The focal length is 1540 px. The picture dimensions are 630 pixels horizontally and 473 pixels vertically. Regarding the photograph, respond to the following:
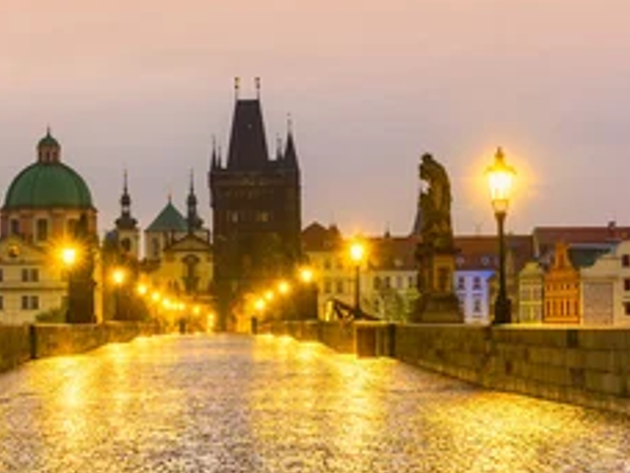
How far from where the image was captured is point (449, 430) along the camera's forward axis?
15439 mm

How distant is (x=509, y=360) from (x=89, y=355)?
2562 cm

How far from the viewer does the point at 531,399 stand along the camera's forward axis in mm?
20966

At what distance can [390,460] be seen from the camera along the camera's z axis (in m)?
12.3

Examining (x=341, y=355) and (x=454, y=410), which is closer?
(x=454, y=410)

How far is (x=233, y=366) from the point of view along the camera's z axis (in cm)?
3542

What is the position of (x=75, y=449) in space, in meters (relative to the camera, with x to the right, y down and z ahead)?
(-2.10, 1.87, 13.35)

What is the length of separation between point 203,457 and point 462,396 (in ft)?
31.0

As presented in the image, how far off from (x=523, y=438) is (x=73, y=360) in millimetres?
27511

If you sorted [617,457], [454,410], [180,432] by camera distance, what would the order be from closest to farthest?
[617,457] → [180,432] → [454,410]

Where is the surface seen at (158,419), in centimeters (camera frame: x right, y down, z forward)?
(-178, 208, 1745)

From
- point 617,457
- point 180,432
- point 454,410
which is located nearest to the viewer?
point 617,457

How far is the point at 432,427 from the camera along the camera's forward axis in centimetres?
1583

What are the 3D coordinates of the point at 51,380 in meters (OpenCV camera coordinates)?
(-4.88, 2.66, 28.18)

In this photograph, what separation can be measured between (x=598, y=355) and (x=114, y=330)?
52872 millimetres

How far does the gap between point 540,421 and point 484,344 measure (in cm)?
920

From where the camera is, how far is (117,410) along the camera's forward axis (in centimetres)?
1894

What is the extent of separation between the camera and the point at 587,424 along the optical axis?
16.2 metres

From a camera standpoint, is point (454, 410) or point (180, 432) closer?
point (180, 432)

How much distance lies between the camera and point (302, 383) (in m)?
26.1

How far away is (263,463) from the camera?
12131 mm

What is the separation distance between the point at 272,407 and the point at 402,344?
19.7 metres

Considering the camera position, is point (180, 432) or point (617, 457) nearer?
point (617, 457)
